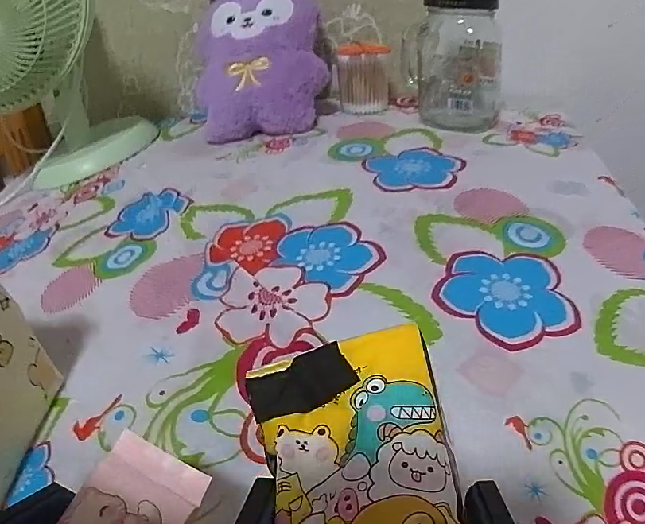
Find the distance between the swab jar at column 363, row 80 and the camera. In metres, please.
About 0.520 metres.
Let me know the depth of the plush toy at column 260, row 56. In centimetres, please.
47.7 centimetres or so.
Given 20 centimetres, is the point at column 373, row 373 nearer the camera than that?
Yes
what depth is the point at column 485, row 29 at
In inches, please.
Depth: 16.3 inches.
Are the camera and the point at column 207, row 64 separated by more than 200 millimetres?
Yes
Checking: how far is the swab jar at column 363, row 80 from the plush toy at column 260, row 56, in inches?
That's roughly 4.6 inches.
